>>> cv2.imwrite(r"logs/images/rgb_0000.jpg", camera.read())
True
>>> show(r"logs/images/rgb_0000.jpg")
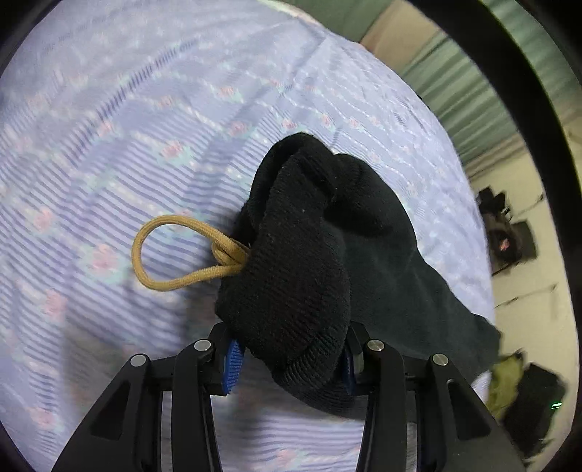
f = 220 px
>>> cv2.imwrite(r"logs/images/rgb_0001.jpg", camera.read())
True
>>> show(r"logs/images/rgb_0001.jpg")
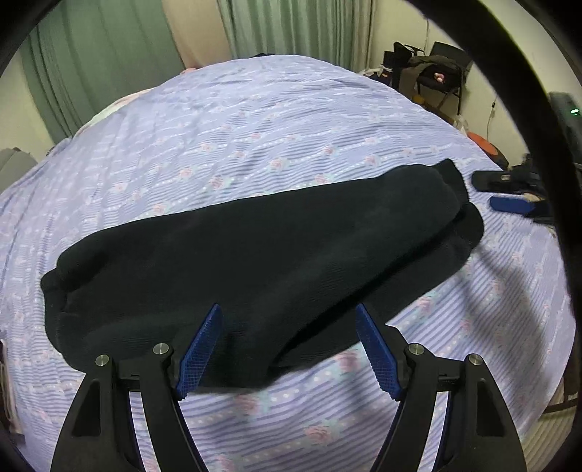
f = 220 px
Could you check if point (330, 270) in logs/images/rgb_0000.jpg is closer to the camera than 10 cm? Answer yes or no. Yes.
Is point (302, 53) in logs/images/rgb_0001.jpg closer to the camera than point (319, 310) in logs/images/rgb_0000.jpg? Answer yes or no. No.
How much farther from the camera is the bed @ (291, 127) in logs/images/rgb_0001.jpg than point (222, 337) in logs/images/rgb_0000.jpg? 25.9 cm.
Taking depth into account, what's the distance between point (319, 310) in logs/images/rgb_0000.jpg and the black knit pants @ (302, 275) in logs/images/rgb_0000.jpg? 1.5 cm.
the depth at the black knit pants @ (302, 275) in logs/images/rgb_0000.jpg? 8.2 cm.
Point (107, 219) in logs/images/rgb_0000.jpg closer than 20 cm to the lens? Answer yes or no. Yes.
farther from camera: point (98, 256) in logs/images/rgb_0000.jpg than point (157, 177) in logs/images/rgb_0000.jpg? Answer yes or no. No.
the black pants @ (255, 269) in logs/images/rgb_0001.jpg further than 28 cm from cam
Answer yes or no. No.
